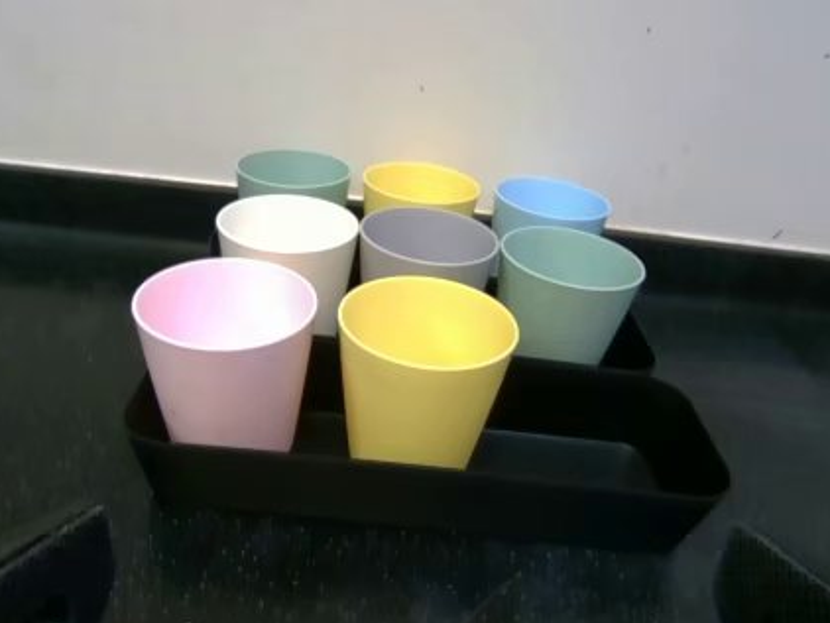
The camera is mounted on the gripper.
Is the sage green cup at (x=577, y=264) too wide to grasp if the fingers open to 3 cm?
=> Yes
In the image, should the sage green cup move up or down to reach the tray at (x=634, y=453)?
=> Down
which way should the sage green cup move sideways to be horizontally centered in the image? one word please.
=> Left
